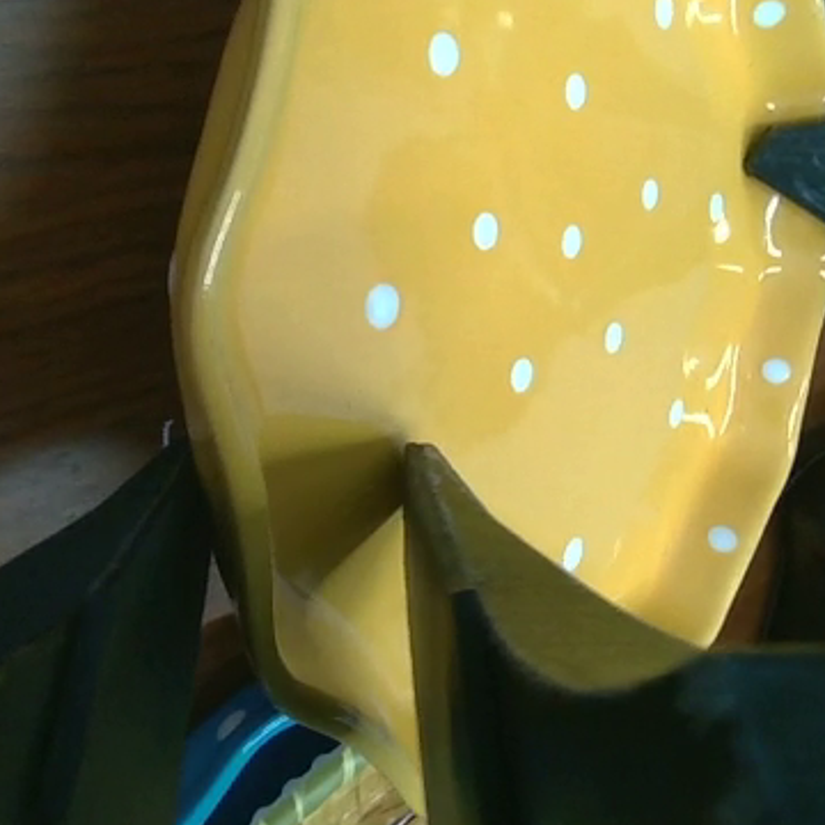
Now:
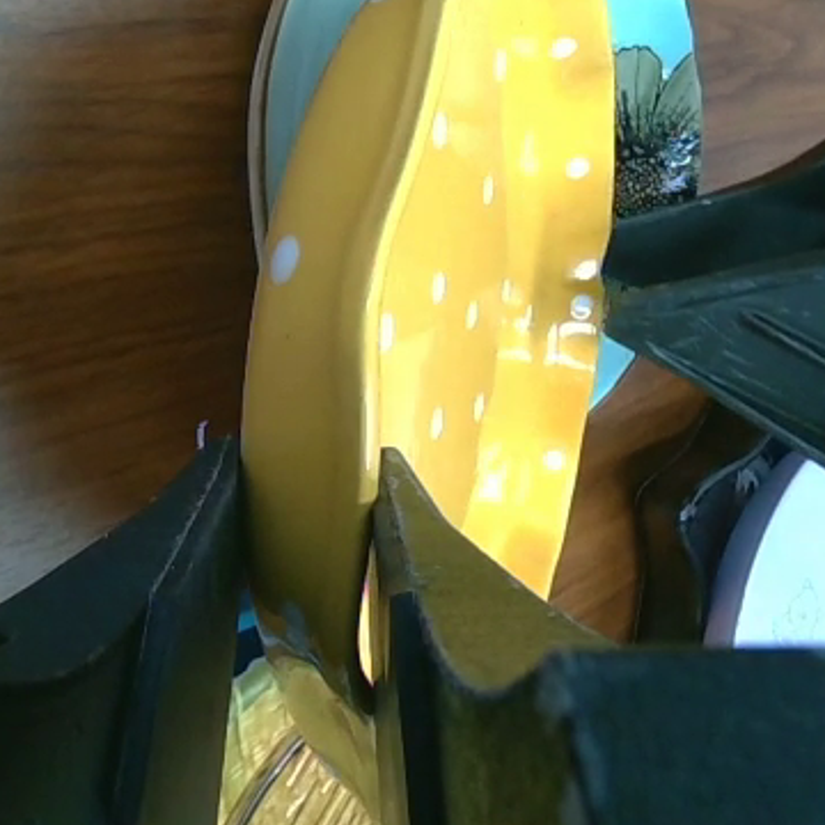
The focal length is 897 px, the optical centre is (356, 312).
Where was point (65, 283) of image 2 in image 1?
[80, 310]
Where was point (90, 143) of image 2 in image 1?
[106, 126]
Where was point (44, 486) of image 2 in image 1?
hidden
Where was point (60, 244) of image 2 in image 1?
[71, 261]
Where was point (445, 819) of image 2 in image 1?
on the gripper
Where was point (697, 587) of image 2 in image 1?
out of view
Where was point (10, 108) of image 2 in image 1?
out of view
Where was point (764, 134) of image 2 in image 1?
out of view
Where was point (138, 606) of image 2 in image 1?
on the gripper
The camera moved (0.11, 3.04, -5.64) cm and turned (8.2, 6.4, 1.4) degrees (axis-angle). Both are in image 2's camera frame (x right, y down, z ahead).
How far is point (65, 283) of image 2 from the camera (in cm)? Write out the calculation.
Same point in image 1: (80, 310)
Lens distortion: small
Without the rotation = (80, 310) rotated by (-8.2, -6.4, -1.4) degrees = (-36, 450)
Shift in y = 450 − 283 = 167 px
Pixels from centre = 450 − 312 = 138 px
Depth = (focal length × move down − pixels from centre × move ahead) ÷ shift = (897 × 3.04 − 138 × (-5.64)) ÷ 167 = (2726.88 − (-778.32)) ÷ 167 = 3505.2 ÷ 167 = 21.0 cm
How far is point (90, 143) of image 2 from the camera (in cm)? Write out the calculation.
Same point in image 1: (106, 126)
Lens distortion: small
Without the rotation = (106, 126) rotated by (-8.2, -6.4, -1.4) degrees = (-3, 260)
Shift in y = 260 − 143 = 117 px
Pixels from centre = 260 − 312 = -52 px
Depth = (focal length × move down − pixels from centre × move ahead) ÷ shift = (897 × 3.04 − (-52) × (-5.64)) ÷ 117 = (2726.88 − 293.28) ÷ 117 = 2433.6 ÷ 117 = 20.8 cm
